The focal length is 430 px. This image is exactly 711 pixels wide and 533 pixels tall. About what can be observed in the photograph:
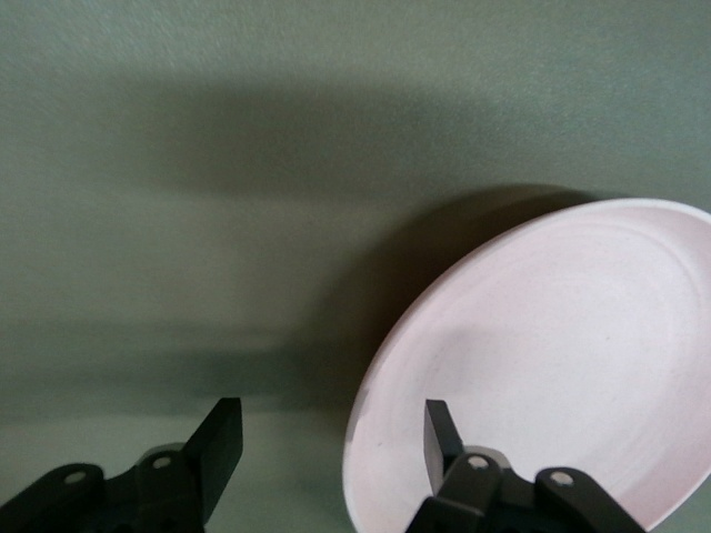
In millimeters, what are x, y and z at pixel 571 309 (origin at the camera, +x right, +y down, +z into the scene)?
(95, 17, 192)

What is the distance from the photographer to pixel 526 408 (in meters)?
0.210

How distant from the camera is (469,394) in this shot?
19.7cm

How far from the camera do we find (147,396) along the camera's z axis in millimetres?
163

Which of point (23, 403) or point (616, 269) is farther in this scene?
point (616, 269)

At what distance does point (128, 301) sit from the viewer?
14.7cm

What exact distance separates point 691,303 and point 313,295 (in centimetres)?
17.5

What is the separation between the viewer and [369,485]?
0.615 feet

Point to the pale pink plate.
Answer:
[556,355]

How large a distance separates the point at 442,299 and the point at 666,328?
12.3 centimetres

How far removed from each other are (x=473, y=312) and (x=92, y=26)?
0.159 m

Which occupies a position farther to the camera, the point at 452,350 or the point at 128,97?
the point at 452,350

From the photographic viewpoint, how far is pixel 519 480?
0.113 m

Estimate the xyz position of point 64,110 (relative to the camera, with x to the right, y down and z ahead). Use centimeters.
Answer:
(-8.4, -4.6, 12.2)

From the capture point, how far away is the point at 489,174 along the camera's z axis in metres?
0.161

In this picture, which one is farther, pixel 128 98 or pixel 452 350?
pixel 452 350

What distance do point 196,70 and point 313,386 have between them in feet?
0.407

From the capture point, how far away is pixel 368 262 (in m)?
0.164
